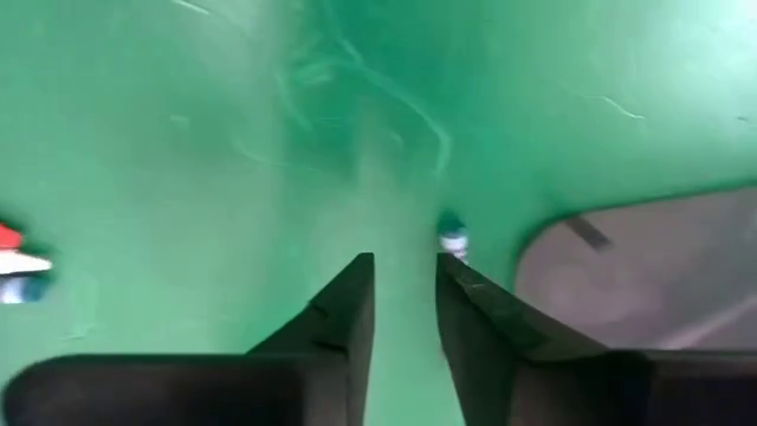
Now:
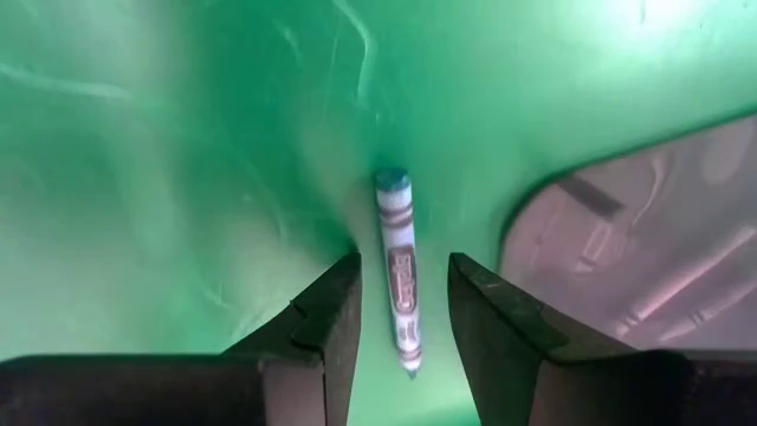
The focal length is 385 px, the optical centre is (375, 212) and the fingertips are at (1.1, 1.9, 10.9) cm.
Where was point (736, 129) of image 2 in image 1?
[728, 196]
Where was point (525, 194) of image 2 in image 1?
[538, 226]
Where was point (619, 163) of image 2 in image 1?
[619, 211]
